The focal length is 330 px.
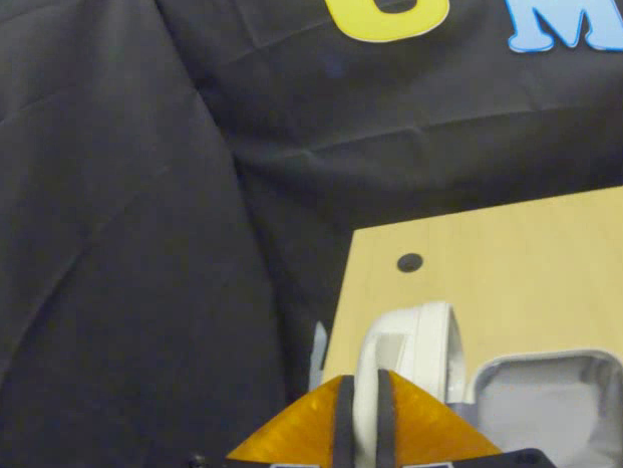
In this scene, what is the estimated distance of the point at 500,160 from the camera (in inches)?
34.92

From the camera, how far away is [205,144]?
1.13 metres

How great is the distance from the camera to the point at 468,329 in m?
0.54

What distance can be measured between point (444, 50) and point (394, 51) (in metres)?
0.16

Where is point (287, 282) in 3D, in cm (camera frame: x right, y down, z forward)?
(-11.8, 26.1, 150.8)

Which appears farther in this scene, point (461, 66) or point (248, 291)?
point (248, 291)

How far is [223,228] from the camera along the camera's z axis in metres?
1.16

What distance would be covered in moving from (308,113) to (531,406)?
112.2 cm

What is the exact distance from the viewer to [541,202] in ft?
2.38

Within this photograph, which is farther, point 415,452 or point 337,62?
point 337,62

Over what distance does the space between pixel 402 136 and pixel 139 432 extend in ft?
4.16

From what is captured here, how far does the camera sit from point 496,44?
69.7 centimetres

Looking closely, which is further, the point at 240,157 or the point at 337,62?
the point at 240,157

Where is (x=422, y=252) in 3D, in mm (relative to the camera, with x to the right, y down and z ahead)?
(279, 53, 773)

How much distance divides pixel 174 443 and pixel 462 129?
4.538 feet

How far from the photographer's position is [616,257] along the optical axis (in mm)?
474

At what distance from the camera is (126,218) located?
0.78 metres
